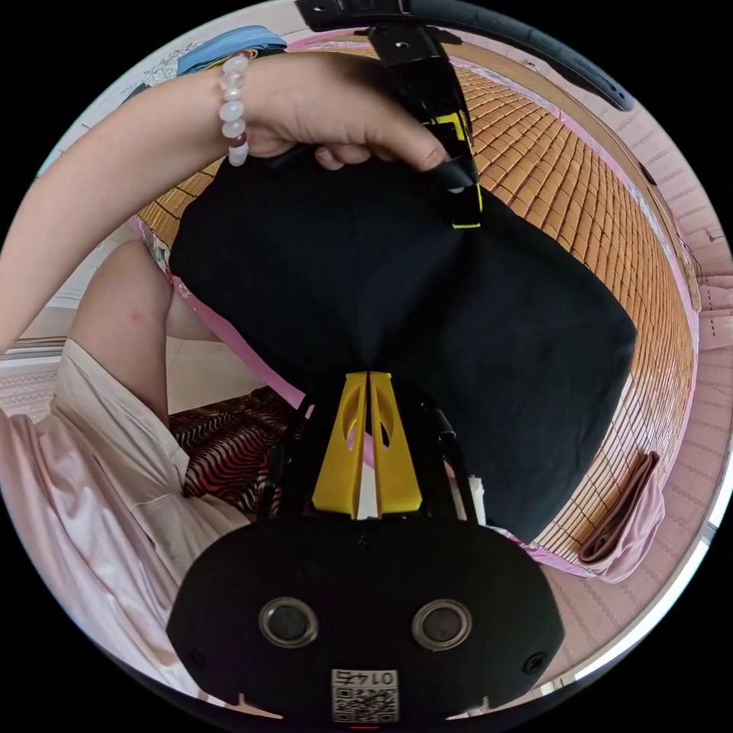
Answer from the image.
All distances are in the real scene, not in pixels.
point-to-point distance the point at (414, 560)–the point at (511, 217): 26.9cm.
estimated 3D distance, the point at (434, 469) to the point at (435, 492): 0.9cm.
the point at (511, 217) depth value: 15.2cm.
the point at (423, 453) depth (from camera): 7.2cm.
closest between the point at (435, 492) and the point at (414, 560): The point at (414, 560).
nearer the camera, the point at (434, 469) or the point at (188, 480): The point at (434, 469).
